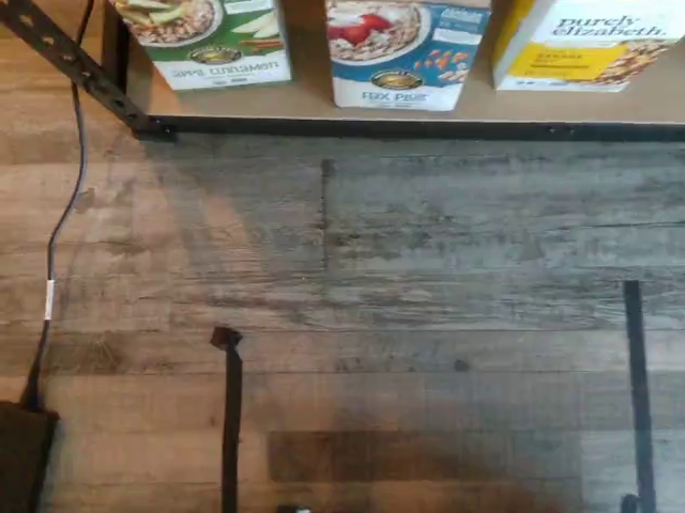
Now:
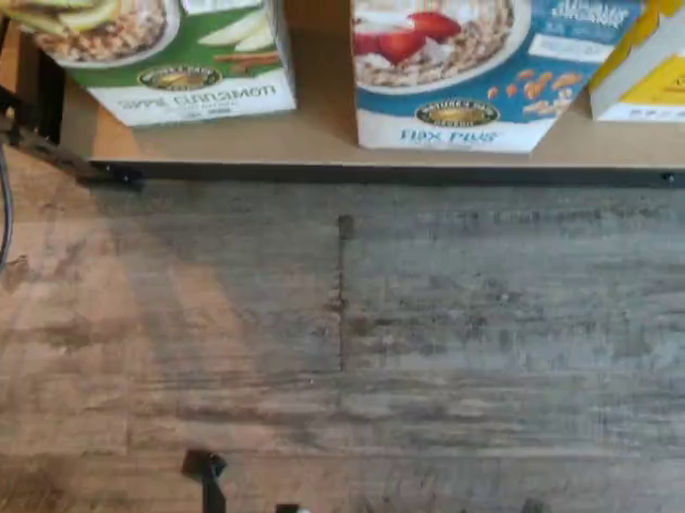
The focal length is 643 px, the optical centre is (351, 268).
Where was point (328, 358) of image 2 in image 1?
[315, 262]
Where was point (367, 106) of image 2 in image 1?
[339, 74]
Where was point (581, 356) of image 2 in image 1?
[495, 259]
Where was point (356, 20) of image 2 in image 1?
[329, 18]
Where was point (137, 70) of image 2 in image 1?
[189, 49]
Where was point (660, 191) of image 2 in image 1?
[549, 143]
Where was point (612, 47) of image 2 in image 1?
[480, 35]
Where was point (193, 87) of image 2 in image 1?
[223, 61]
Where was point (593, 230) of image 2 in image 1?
[504, 171]
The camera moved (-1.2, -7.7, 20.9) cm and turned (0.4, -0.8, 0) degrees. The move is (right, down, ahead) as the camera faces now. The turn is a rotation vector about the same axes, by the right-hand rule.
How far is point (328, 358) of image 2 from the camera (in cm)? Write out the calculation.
Match in image 1: (315, 262)
Lens distortion: small
Without the rotation = (315, 262) rotated by (-0.4, 0.8, 0) degrees = (324, 266)
Shift in y = 266 - 358 = -92 px
Pixels from centre = 266 - 268 = -2 px
Depth = (focal length * move down - pixels from centre * move ahead) / shift = (643 * (-7.7) - (-2) * 20.9) / (-92) = (-4951.1 - (-41.8)) / (-92) = -4909.3 / (-92) = 53.4 cm
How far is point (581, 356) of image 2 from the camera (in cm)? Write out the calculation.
Match in image 1: (495, 259)
Lens distortion: small
Without the rotation = (495, 259) rotated by (-0.4, 0.8, 0) degrees = (504, 263)
Shift in y = 263 - 356 = -93 px
Pixels from centre = 263 - 268 = -5 px
Depth = (focal length * move down - pixels from centre * move ahead) / shift = (643 * (-7.7) - (-5) * 20.9) / (-93) = (-4951.1 - (-104.5)) / (-93) = -4846.6 / (-93) = 52.1 cm
